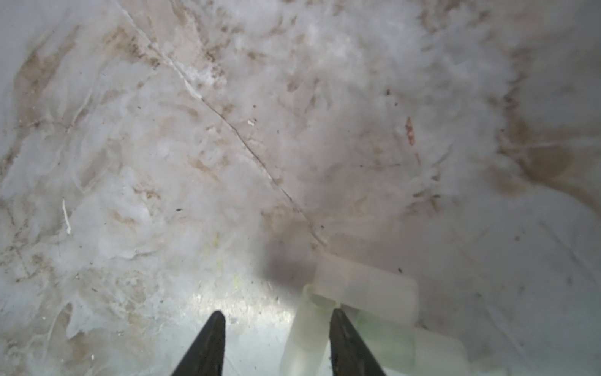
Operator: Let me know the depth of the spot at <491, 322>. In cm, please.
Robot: The depth is 10 centimetres.
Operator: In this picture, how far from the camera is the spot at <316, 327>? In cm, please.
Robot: Estimated at 11 centimetres.
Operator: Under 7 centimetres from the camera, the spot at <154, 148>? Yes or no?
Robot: no
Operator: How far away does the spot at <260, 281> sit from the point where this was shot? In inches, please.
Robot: Depth: 5 inches.
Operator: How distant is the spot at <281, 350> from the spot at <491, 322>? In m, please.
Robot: Estimated: 0.08 metres.
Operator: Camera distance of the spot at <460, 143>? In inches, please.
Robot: I'd say 4 inches.
